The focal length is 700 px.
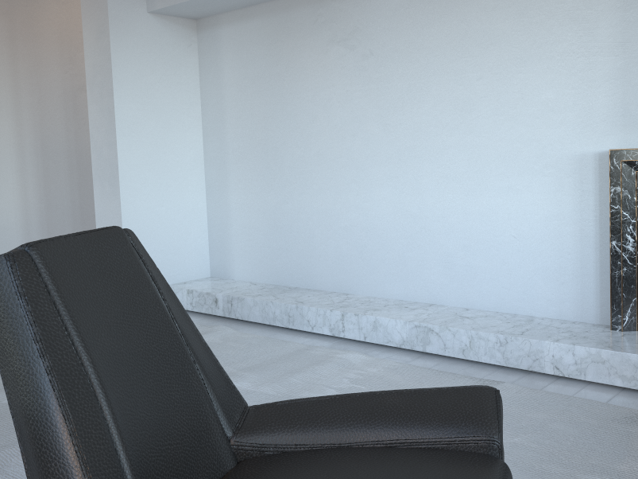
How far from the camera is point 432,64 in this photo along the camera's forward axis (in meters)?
3.51

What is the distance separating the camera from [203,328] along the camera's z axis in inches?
158

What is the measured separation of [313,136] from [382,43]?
2.29ft

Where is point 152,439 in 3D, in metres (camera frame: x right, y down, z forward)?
(-0.27, 0.33, 1.18)

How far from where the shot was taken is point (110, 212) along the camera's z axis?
4412mm

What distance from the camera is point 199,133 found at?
4750 millimetres

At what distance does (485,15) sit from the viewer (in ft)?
10.8

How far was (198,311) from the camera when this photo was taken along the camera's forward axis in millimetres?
4384

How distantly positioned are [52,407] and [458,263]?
2.76 m

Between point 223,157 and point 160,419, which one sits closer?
point 160,419

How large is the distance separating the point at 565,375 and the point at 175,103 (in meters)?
2.98

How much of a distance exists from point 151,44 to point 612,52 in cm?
278

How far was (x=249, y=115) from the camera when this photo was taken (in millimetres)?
4445

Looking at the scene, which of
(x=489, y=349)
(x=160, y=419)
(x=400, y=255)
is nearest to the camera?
(x=160, y=419)

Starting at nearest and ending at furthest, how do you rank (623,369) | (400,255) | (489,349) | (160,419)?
(160,419), (623,369), (489,349), (400,255)

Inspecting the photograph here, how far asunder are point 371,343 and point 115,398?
8.26 ft

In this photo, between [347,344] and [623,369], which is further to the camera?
[347,344]

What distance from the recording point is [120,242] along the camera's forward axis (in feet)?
4.33

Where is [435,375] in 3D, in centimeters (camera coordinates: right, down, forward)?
(49, 57, 297)

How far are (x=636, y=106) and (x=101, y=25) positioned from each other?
307 centimetres

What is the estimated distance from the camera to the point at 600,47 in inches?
116

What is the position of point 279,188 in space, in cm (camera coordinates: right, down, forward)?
(-24, -32, 434)

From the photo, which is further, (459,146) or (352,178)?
(352,178)
